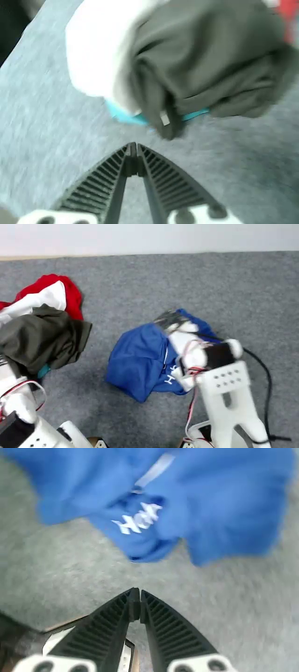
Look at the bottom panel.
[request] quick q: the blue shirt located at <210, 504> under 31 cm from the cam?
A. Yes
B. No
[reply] A
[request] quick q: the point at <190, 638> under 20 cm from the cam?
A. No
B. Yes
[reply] B
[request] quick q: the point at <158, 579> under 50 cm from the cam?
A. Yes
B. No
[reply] A
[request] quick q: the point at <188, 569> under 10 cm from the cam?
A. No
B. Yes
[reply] A
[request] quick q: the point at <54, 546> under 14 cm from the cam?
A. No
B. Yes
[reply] A
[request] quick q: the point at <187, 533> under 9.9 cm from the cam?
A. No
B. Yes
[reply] A
